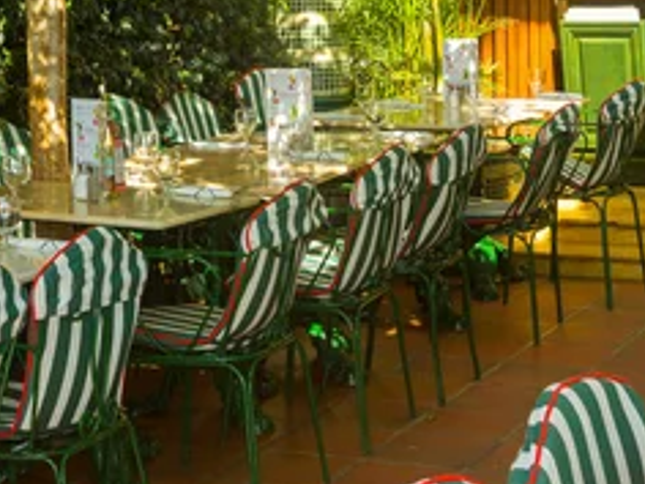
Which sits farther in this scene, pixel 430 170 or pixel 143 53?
pixel 143 53

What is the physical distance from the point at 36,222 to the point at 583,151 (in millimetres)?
4184

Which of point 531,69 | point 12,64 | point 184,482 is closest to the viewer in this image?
point 184,482

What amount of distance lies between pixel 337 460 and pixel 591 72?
5.59 meters

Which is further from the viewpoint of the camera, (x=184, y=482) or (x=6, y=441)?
(x=184, y=482)

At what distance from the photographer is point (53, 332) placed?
204 inches

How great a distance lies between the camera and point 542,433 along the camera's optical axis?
3.49m

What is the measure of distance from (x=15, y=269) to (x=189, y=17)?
462 centimetres

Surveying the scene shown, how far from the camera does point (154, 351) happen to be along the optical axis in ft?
21.1

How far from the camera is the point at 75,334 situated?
526 centimetres

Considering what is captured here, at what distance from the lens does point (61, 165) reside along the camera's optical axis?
7.73 m

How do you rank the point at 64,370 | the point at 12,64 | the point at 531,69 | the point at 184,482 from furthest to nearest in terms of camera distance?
the point at 531,69
the point at 12,64
the point at 184,482
the point at 64,370

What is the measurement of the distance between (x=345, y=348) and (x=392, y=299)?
43 cm

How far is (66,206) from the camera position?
23.0 feet

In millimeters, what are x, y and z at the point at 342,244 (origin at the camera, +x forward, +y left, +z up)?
(7148, -70, -9)

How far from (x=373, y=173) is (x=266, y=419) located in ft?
3.41

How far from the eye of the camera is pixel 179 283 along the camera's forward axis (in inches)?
358

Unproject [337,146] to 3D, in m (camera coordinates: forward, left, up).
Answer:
(8.69, -0.06, 0.40)

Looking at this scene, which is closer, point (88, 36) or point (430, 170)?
point (430, 170)

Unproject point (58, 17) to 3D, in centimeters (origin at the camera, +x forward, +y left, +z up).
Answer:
(759, 96, 82)

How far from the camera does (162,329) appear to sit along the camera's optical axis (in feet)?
21.4

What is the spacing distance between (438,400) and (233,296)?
1894 millimetres

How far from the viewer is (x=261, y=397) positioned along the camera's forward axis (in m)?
7.82
